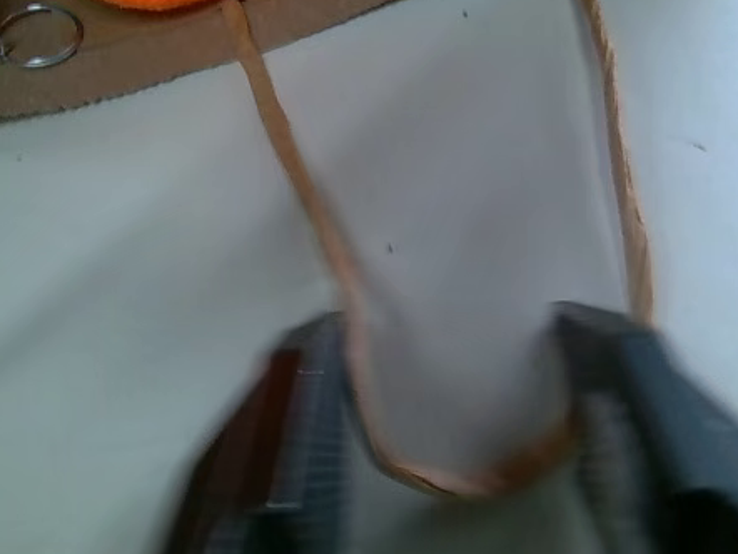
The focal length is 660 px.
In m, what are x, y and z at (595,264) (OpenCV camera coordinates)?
(0.040, -0.002, 0.117)

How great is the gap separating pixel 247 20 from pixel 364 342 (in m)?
0.081

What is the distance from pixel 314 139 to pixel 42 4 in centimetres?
7.3

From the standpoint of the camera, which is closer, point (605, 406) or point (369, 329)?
point (605, 406)

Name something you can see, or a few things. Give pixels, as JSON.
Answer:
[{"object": "small metal key ring", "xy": [34, 35]}]

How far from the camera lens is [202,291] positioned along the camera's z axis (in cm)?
12.4

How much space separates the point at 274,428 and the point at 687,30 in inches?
4.72

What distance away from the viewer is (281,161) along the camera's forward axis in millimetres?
134

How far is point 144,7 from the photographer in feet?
0.473

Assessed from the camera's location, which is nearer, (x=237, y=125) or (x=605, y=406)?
(x=605, y=406)

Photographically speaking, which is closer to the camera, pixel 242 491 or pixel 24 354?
pixel 242 491

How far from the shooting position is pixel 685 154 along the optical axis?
0.405ft

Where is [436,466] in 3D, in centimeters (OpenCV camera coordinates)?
(1.0, 2.8, 9.9)

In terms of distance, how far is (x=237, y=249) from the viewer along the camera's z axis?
12.7cm

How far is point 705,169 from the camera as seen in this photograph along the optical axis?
0.122 meters

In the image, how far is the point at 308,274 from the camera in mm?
122

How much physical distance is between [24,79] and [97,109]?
1.7 cm

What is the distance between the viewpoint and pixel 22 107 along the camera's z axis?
14.4 centimetres
